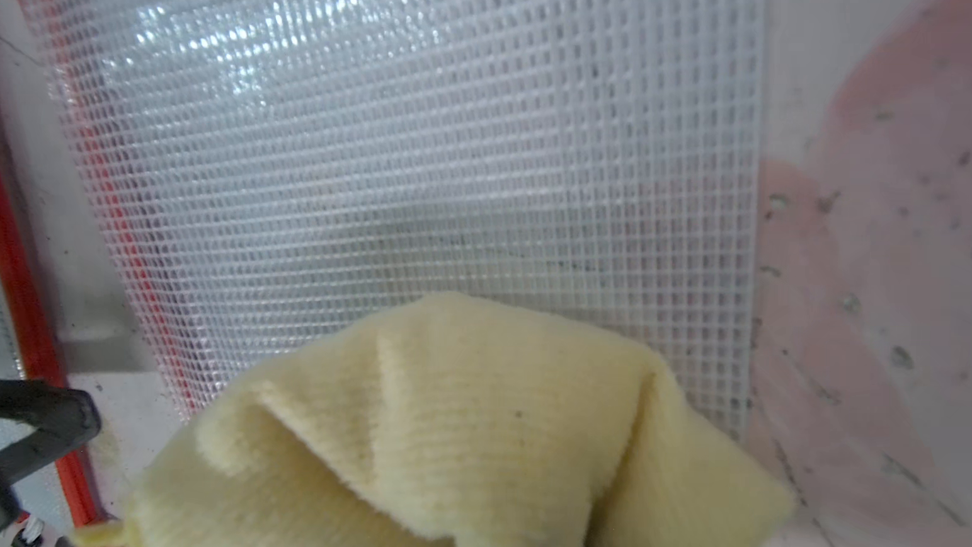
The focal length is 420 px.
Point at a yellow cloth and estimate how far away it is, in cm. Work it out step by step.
Position in the image: (441, 399)
Edges: (137, 486), (780, 486)
Size in the image = 780 - 137 = 643 px
Real size ≈ 11.8 cm
Distance = focal length · real size / size in the image = 420 · 11.8 / 643 = 7.7 cm
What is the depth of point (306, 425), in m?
0.072
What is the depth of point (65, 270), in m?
0.157
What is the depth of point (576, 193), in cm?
8.6
